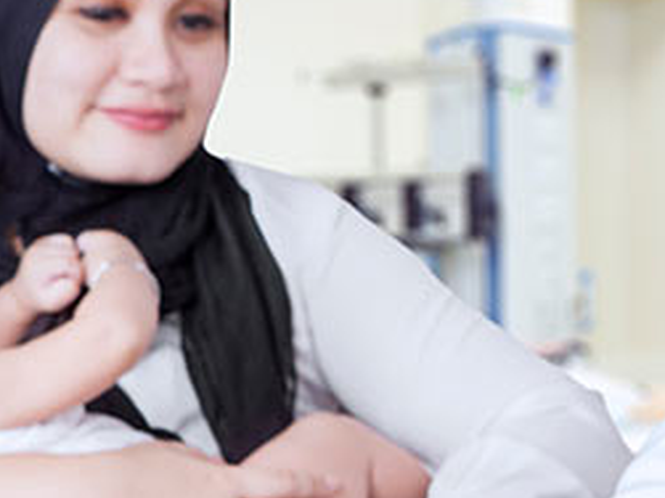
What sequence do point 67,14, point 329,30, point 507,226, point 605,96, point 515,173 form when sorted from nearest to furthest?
point 67,14
point 329,30
point 507,226
point 515,173
point 605,96

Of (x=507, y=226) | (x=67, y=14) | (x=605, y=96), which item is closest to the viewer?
(x=67, y=14)

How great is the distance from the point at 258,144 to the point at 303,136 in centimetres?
7

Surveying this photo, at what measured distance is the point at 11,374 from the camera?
1.24 meters

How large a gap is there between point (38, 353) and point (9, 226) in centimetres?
10

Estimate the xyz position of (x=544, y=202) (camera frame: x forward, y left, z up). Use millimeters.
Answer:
(3567, -448, 99)

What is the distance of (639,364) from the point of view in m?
2.86

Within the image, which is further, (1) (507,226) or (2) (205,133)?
(1) (507,226)

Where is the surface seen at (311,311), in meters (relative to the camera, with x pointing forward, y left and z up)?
(1.37, 0.02, -0.05)

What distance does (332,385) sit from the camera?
4.52 ft

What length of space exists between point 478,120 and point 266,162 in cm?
149

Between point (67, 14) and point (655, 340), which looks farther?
point (655, 340)

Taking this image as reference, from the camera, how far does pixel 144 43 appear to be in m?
1.24

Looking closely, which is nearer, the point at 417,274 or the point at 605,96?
the point at 417,274

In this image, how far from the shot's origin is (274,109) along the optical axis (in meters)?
1.37

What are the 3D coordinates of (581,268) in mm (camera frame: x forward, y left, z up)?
(3607, -534, -42)

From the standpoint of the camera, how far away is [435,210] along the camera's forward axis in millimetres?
2182

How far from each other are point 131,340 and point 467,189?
106 centimetres

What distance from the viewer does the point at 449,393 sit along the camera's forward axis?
4.44 ft

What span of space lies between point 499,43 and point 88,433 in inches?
83.5

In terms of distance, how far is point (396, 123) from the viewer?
1924 mm

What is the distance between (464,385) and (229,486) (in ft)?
0.70

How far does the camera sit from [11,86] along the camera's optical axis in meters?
1.24
